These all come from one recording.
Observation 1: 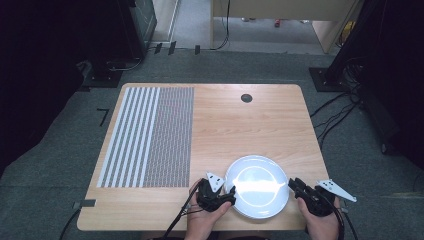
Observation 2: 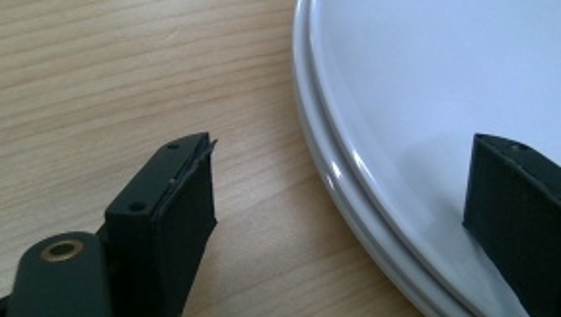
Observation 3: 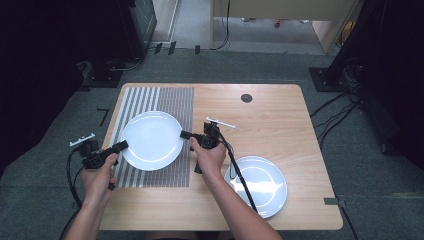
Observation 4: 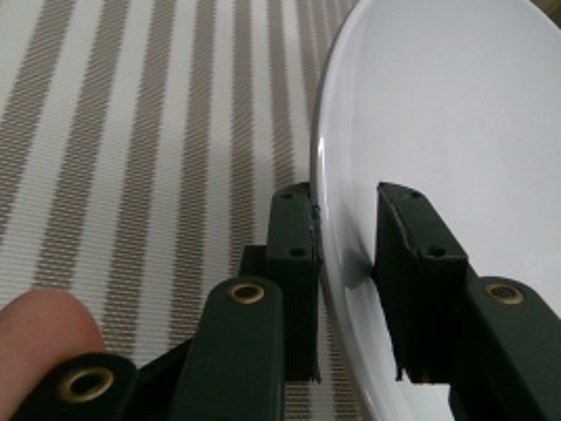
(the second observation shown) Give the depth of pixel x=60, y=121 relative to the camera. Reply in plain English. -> Pixel x=60, y=121 sits about 128 mm away.
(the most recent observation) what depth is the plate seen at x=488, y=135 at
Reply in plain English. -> Close to 173 mm.
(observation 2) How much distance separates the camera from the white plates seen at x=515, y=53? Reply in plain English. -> Around 144 mm.
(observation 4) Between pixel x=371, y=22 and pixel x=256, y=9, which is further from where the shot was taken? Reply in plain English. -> Pixel x=256, y=9 is the farther one.
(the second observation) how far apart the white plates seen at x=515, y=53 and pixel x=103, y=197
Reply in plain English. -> Somewhere around 143 mm.
